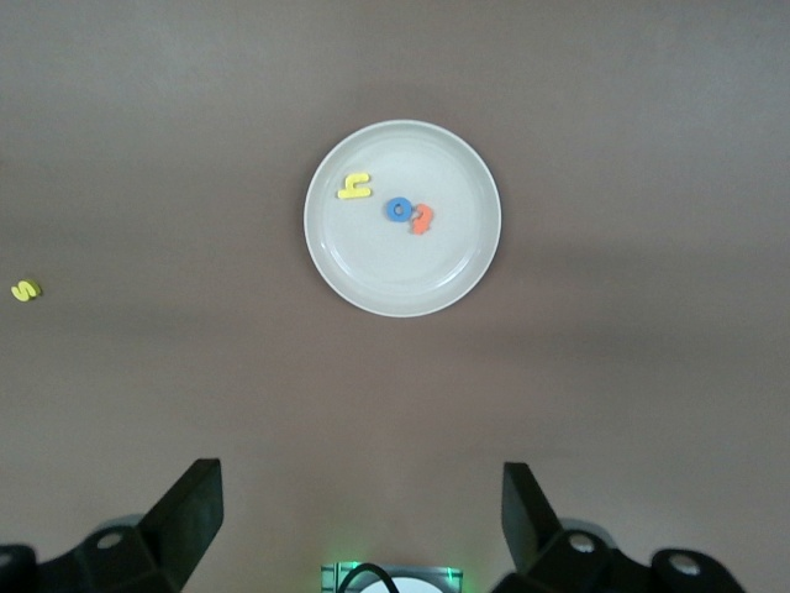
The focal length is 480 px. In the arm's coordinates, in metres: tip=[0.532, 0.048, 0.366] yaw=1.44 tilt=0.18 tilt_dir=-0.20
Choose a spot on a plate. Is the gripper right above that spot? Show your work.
Plate: at (393, 271)
Spot straight below the gripper: (388, 255)
Offset right in the image ≈ 0.004 m
Offset up in the image ≈ -0.018 m
Image right, in the arm's axes = (cos(yaw), sin(yaw)) = (cos(1.44), sin(1.44)) = (0.130, 0.991)
Image up, in the arm's axes = (-sin(yaw), cos(yaw)) = (-0.991, 0.130)
Move = offset right × image right + offset up × image up = 0.004 × (0.130, 0.991) + (-0.018) × (-0.991, 0.130) = (0.018, 0.002) m
New position = tip + move = (0.532, 0.048) + (0.018, 0.002) = (0.550, 0.050) m
Distance to move = √(0.018² + 0.002²) = 0.018 m
Lined up (within 0.02 m)? 0.018 < 0.02, so yes
